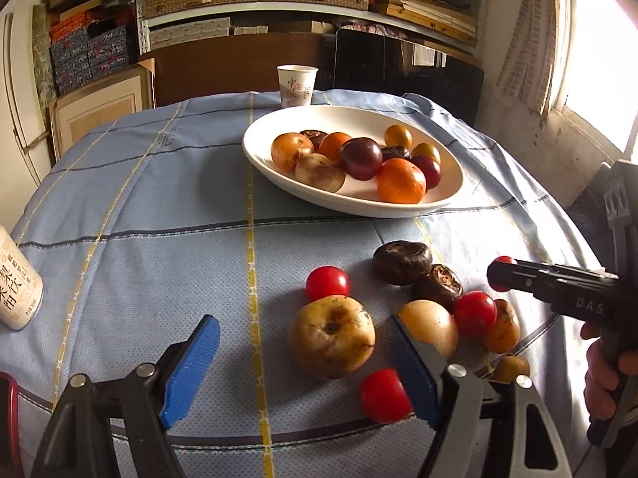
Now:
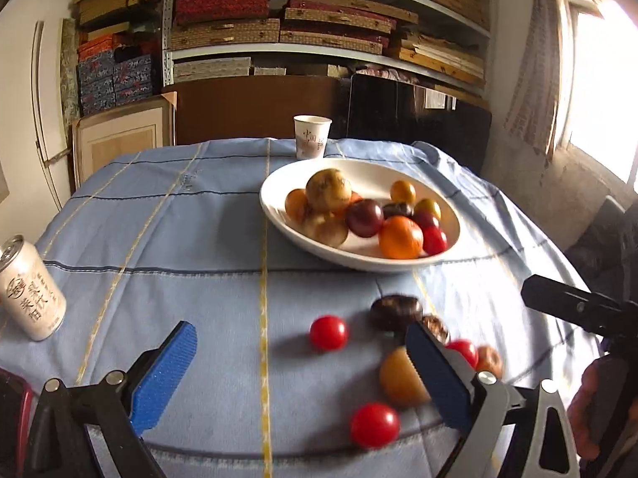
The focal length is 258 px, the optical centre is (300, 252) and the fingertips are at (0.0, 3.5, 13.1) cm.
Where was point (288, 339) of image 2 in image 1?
[281, 296]
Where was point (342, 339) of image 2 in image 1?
[343, 293]
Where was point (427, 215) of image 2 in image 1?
[427, 159]
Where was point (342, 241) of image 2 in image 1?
[338, 186]
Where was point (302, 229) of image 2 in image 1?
[292, 175]
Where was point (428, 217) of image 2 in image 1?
[428, 161]
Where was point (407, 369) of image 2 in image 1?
[424, 324]
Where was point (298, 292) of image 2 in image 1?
[290, 243]
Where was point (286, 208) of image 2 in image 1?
[273, 156]
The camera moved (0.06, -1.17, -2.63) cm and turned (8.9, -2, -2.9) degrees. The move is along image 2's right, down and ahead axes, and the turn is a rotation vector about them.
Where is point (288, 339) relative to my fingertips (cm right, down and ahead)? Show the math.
Same point in image 1: (281, 296)
Lens distortion: small
With the camera's turn undone = (281, 296) rotated by (-8.9, 2, 2.9) degrees = (286, 338)
Parallax in x = 286 - 288 = -2 px, too small to triangulate
Estimated depth ≈ 19.1 cm
Right of the camera ≈ -1.0 cm
Down from the camera ≈ 6.7 cm
From the fingertips = (right, down, depth) - fingertips = (-1.0, 6.7, 19.1) - (0.0, 3.5, 13.1) = (-1.0, 3.2, 6.0) cm
If I closed now, would that point be between the fingertips? no
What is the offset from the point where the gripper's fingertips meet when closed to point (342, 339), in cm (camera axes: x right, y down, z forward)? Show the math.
Same point in image 1: (343, 293)
Lens distortion: too large to triangulate
Estimated depth ≈ 17.6 cm
Right of the camera ≈ 3.0 cm
Down from the camera ≈ 6.2 cm
From the fingertips = (right, down, depth) - fingertips = (3.0, 6.2, 17.6) - (0.0, 3.5, 13.1) = (3.0, 2.7, 4.5) cm
If I closed now, would that point be between the fingertips? no
